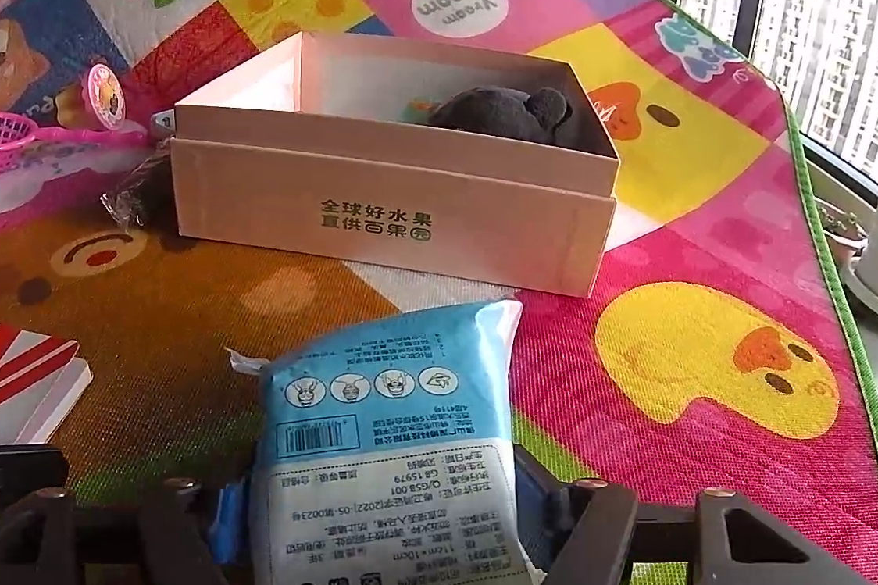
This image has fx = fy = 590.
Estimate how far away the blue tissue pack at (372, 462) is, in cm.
11.8
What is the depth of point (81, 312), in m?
0.226
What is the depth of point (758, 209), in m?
0.343
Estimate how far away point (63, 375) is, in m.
0.184
